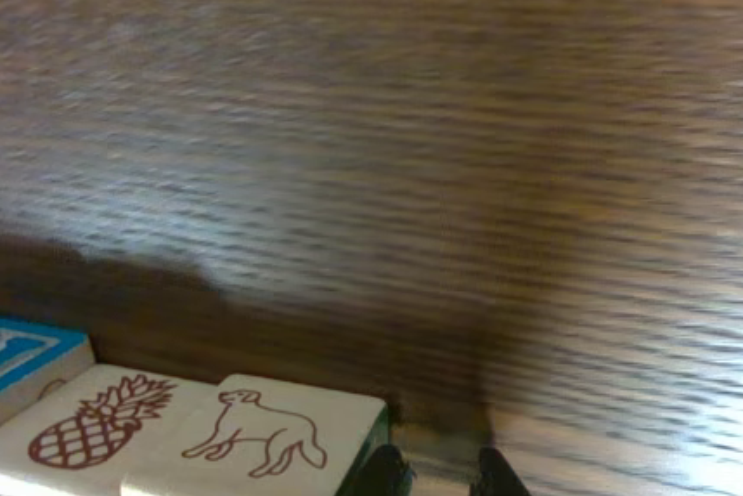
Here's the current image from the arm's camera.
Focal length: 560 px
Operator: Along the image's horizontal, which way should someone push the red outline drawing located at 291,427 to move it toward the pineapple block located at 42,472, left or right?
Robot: left
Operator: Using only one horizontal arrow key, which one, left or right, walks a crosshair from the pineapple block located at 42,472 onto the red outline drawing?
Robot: right
